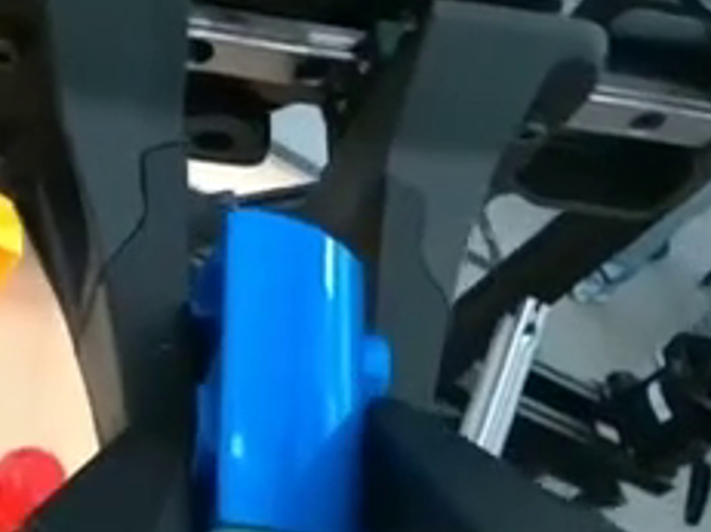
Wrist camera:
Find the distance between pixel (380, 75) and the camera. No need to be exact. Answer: About 16 cm
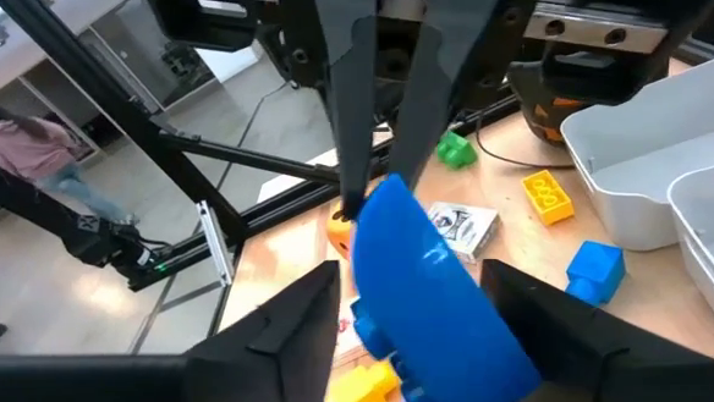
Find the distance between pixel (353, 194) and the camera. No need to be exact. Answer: About 10 cm
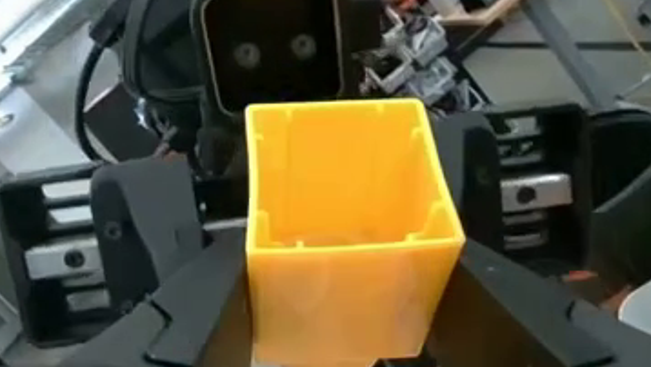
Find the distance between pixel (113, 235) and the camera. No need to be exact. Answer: About 17 cm
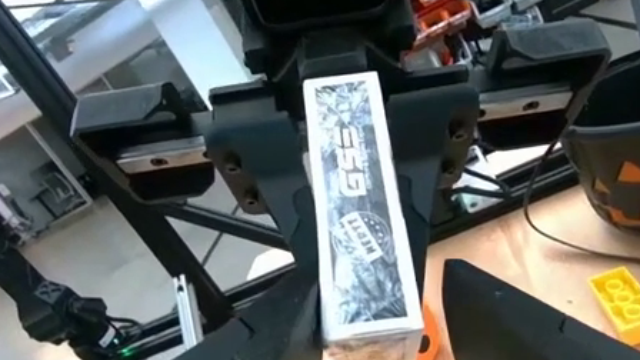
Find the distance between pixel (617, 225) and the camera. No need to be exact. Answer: About 42 cm
